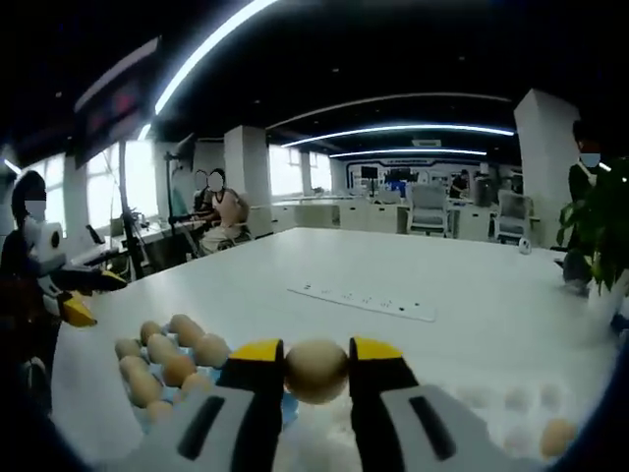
Question: What's the range from the camera to the egg @ (316, 370)? Answer in m.
Answer: about 0.09 metres

Question: Checking: how far is pixel (161, 229) from my camera right now? Answer in m.
Answer: about 1.65 metres

Question: Looking at this photo, what's the depth of pixel (356, 131)? Answer in m.
Answer: about 4.45 metres

Question: If you stretched a string from pixel (356, 131) straight to the egg @ (316, 370), how long would it be? Answer in m.
Answer: about 5.27 metres

Question: how far away is pixel (266, 131) from the camera in this shot
Answer in m.
Answer: about 4.30 metres

Question: How far back from the lens is pixel (165, 377)? Answer in m.
Answer: about 0.14 metres

